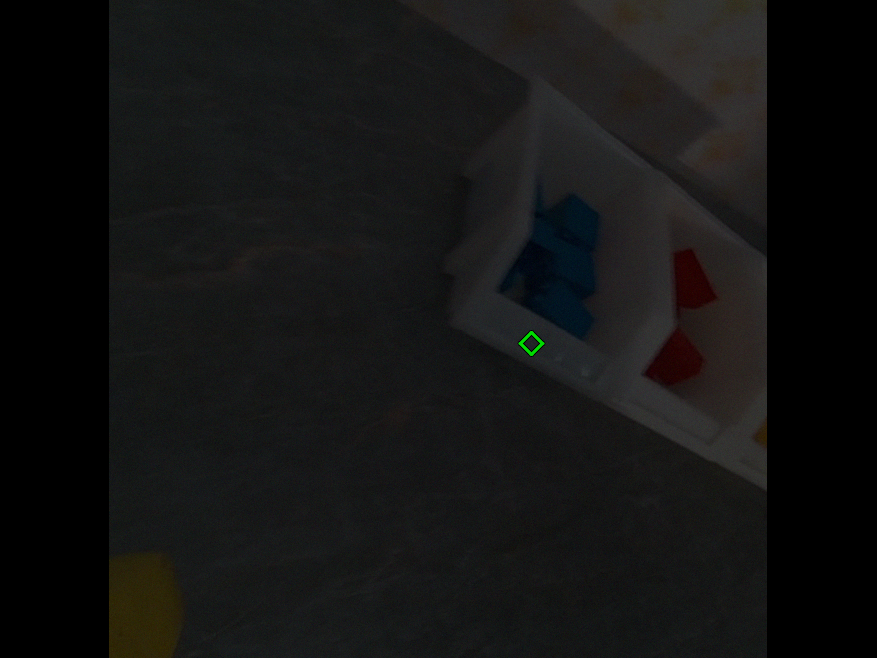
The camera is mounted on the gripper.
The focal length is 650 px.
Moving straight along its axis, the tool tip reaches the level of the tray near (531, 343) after 0.279 meters.
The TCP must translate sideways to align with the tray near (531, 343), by 0.024 meters to the right.
